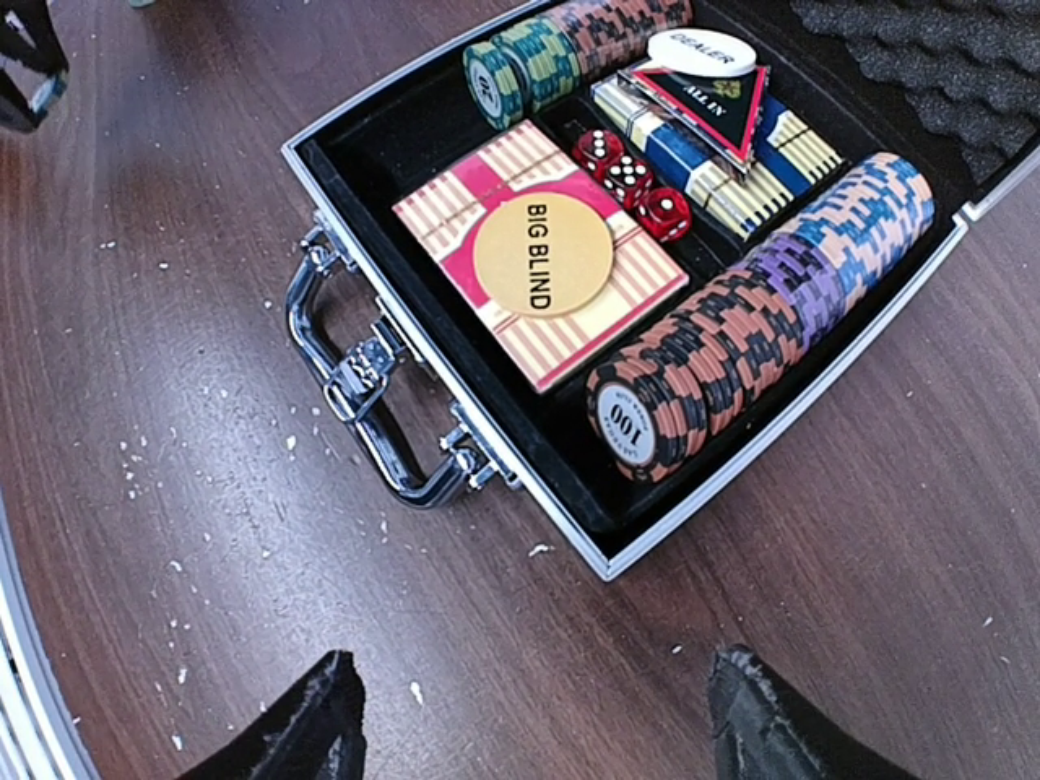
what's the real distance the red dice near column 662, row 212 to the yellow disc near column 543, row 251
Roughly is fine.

About 5 centimetres

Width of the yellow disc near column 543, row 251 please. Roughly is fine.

About 5 centimetres

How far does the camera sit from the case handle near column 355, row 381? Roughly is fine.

About 18 centimetres

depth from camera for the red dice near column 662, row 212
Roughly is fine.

About 20 centimetres

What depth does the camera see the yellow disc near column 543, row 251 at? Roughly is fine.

About 18 centimetres

